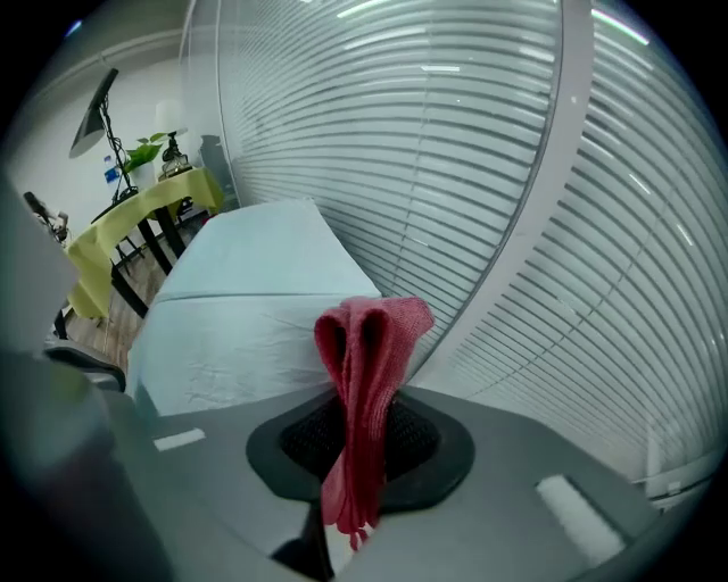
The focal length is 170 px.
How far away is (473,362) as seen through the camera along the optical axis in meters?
0.33

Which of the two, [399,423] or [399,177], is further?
[399,177]

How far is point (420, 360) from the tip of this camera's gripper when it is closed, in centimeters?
40.3

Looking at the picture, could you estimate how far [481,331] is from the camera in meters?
0.29

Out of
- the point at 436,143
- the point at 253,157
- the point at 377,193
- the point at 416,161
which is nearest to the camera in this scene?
the point at 436,143

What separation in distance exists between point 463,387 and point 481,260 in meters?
0.34

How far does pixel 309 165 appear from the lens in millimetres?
360

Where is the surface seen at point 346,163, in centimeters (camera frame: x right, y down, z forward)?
(-3.7, -26.2, 29.9)

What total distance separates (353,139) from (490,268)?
0.34 m

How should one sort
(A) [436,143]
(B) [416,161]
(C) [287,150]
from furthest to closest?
(C) [287,150]
(B) [416,161]
(A) [436,143]

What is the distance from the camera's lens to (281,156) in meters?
0.40

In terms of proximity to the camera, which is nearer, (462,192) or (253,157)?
(462,192)

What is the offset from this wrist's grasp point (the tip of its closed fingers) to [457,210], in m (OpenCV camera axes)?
(0.148, -0.176, 0.121)

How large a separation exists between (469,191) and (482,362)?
330 millimetres

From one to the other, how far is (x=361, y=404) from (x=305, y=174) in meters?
0.50

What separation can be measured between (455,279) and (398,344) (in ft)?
0.85

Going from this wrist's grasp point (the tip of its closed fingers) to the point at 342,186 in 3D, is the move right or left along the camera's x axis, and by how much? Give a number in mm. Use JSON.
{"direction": "left", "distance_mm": 40}

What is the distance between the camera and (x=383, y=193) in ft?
0.95

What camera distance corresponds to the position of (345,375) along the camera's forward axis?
3.12 inches

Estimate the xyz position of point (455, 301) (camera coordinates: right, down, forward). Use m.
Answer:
(0.173, 0.018, 0.305)

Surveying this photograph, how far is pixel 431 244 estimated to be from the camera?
0.28 m

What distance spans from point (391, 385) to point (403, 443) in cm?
3.0

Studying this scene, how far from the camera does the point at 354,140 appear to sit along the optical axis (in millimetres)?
260

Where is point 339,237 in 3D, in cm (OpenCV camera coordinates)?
(-6.4, -14.3, 43.0)

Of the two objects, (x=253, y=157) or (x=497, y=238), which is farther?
(x=253, y=157)

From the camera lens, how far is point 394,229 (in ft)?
1.04

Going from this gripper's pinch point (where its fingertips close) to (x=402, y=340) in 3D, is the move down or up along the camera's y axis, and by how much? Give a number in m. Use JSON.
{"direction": "up", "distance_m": 0.030}
